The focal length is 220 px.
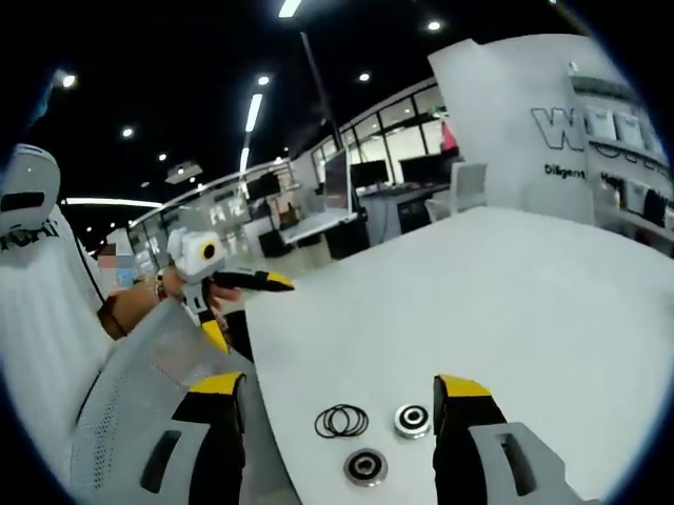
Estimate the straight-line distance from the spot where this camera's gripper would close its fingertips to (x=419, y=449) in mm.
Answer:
151

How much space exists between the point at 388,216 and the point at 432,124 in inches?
76.43

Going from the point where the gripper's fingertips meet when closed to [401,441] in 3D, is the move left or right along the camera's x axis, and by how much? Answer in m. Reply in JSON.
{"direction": "right", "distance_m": 0.061}

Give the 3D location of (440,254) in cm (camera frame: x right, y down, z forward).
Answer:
(28.1, -3.6, 57.8)

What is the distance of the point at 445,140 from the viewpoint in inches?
76.99

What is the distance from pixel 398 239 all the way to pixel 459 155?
6.505 feet

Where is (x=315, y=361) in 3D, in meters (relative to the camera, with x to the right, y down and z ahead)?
(-0.039, 0.150, 0.329)

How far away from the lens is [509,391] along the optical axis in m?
0.17

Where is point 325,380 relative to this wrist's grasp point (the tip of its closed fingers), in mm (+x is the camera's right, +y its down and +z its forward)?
(-24, 100, 162)

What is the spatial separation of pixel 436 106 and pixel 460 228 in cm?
293.8

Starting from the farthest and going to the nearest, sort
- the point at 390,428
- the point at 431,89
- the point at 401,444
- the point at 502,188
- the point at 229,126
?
the point at 229,126, the point at 431,89, the point at 502,188, the point at 390,428, the point at 401,444

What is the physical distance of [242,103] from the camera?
2.41 metres

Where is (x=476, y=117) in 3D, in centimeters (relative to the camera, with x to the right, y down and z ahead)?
(141.8, -156.0, 159.1)

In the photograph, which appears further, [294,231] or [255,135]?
[255,135]

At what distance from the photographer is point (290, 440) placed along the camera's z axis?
0.20 meters

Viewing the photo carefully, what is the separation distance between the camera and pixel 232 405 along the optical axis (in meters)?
0.09

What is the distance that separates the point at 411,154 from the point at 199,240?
12.445 feet

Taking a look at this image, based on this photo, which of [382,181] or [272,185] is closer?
[382,181]

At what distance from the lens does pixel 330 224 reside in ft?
2.43

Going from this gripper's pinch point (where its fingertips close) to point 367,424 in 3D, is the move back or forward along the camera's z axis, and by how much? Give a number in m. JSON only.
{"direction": "forward", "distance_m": 0.081}

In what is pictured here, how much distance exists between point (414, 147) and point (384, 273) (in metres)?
3.44

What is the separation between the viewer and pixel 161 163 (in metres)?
2.94

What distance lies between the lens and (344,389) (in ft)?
0.87

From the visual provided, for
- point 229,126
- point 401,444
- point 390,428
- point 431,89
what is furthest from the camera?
point 229,126

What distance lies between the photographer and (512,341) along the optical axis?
0.788ft

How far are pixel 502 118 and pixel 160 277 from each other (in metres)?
2.65

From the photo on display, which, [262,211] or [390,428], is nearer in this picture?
[390,428]
